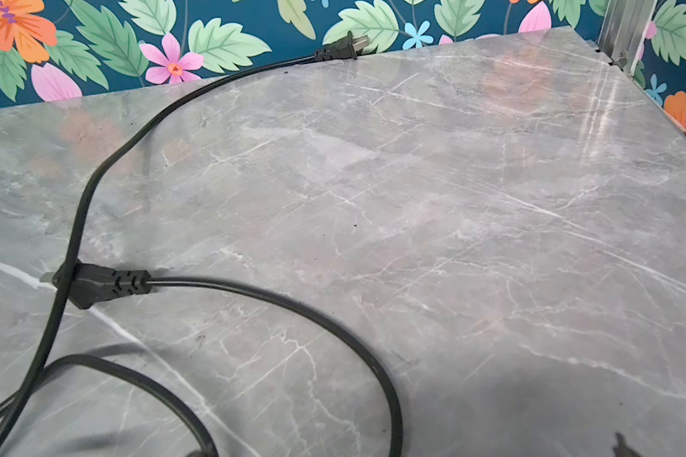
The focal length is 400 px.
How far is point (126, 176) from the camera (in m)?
0.307
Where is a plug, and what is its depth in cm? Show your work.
Pixel: (347, 46)
Edges: (324, 61), (367, 37)
Size in pixels = sqrt((367 - 324)^2 + (61 - 37)^2) = 49 px
Actual size: about 4.9 cm
Distance from the camera = focal length * actual size / size in pixels = 400 * 4.9 / 49 = 40.0 cm
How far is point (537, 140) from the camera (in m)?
0.303
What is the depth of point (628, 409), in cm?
17.6
